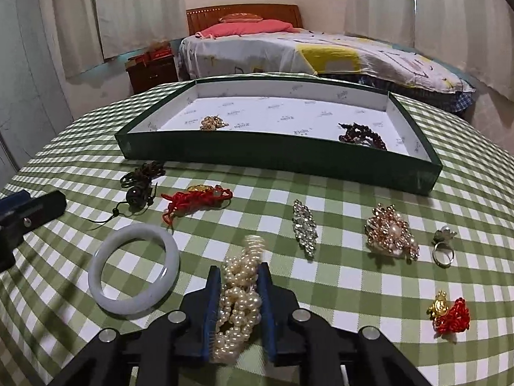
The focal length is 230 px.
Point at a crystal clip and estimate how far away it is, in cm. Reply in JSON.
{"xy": [304, 225], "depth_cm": 14.6}
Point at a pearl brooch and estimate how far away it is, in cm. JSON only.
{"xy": [239, 308], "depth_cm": 10.4}
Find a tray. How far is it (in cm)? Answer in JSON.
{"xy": [283, 120], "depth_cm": 26.6}
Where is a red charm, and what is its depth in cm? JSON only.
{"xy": [187, 202], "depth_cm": 17.0}
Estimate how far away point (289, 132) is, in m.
0.242
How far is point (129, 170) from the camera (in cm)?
23.2
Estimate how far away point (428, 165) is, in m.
0.134
